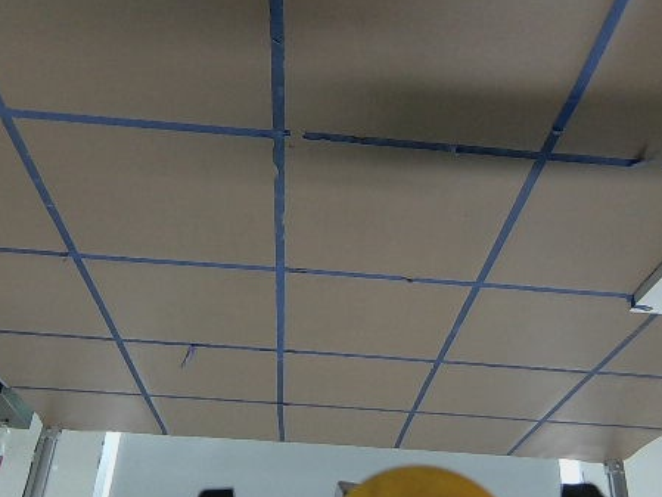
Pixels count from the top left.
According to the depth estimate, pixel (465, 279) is 81.6 cm from the camera.
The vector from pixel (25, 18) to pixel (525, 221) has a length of 49.0 cm.
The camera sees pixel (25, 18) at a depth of 51.3 cm.
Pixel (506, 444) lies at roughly 138.0 cm from the camera.
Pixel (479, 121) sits 58.2 cm from the camera.
